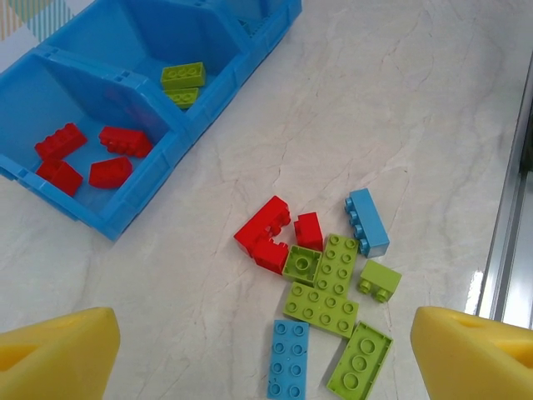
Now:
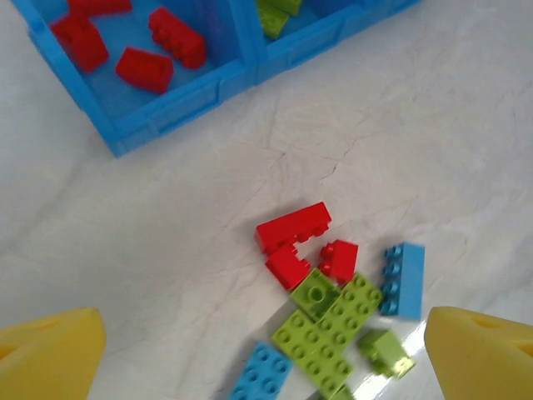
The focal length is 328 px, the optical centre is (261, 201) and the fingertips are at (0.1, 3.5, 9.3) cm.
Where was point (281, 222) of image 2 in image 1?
[250, 224]
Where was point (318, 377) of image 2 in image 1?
[333, 324]
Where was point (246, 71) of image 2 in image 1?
[178, 135]
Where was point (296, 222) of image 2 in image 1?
[262, 219]
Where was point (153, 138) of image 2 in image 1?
[134, 215]
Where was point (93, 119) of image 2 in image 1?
[87, 221]
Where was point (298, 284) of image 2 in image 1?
[284, 262]
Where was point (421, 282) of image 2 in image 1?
[377, 213]
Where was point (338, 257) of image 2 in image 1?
[304, 227]
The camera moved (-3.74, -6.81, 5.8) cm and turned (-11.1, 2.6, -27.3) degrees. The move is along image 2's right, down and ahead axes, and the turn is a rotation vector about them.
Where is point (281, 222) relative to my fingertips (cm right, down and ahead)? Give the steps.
In image 1: (250, 224)
Lens distortion: small
Corrected for the turn = (250, 224) rotated by (11.1, -2.6, 27.3) degrees = (241, 151)
Shift in y = 151 - 222 = -71 px
Pixels from centre = 151 - 201 = -50 px
Depth = (focal length · move down - pixels from centre · move ahead) / shift = (328 · (-6.81) - (-50) · 5.8) / (-71) = (-2233.68 - (-290)) / (-71) = -1943.68 / (-71) = 27.4 cm
Right of the camera = (x - centre x) · depth / focal length = (281 - 261) · 27.4 / 328 = 1.7 cm
Down from the camera = (y - centre y) · depth / focal length = (222 - 201) · 27.4 / 328 = 1.8 cm
Offset = (right, down, depth) - fingertips = (1.7, 1.8, 27.4) - (0.1, 3.5, 9.3) = (1.6, -1.7, 18.1) cm
Is that point where the fingertips would close? no
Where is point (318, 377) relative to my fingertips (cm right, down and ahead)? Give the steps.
In image 1: (333, 324)
Lens distortion: small
Corrected for the turn = (333, 324) rotated by (11.1, -2.6, 27.3) degrees = (268, 272)
Shift in y = 272 - 377 = -105 px
Pixels from centre = 272 - 201 = 71 px
Depth = (focal length · move down - pixels from centre · move ahead) / shift = (328 · (-6.81) - 71 · 5.8) / (-105) = (-2233.68 - 411.8) / (-105) = -2645.48 / (-105) = 25.2 cm
Right of the camera ≈ 4.4 cm
Down from the camera ≈ 13.8 cm
Offset = (right, down, depth) - fingertips = (4.4, 13.8, 25.2) - (0.1, 3.5, 9.3) = (4.3, 10.3, 15.9) cm
Is that point where the fingertips would close? no
